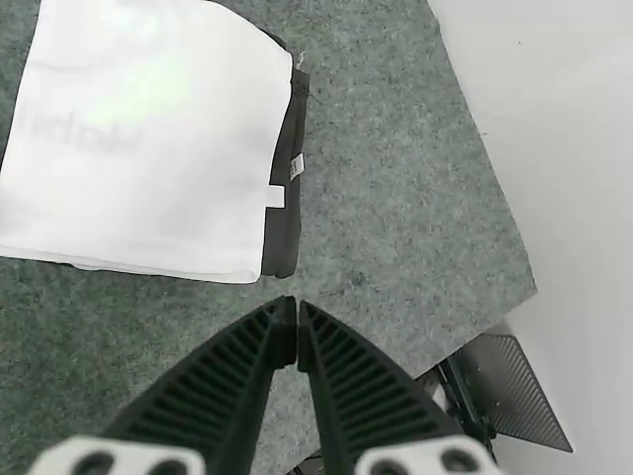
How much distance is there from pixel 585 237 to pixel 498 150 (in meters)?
0.122

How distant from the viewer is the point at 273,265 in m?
0.291

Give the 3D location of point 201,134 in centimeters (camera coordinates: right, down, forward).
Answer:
(-7.5, -6.2, 26.8)

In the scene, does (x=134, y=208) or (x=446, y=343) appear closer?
(x=134, y=208)

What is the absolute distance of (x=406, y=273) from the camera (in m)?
0.402

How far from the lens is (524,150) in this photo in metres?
0.434

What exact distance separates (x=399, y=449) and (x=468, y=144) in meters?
0.418

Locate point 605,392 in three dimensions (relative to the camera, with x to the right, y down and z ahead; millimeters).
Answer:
(377, 209, 604)

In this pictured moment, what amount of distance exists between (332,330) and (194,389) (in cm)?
4.0

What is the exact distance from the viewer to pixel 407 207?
41.0 centimetres

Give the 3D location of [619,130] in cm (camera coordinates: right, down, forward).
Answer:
(24.2, -8.9, 36.9)

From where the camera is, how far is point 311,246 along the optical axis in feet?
1.193

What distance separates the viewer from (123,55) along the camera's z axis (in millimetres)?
254

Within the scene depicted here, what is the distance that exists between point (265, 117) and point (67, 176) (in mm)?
117

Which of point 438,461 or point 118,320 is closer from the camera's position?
point 438,461

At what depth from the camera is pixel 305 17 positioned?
0.386m

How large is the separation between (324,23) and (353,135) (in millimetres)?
101

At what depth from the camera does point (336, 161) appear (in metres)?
0.383

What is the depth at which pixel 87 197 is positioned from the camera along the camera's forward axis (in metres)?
0.245

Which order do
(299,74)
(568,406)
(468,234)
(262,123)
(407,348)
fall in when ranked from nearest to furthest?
(262,123)
(299,74)
(407,348)
(468,234)
(568,406)

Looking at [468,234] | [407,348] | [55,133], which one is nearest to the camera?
[55,133]

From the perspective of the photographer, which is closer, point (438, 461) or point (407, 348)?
point (438, 461)

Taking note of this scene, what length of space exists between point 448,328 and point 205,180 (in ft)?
0.869
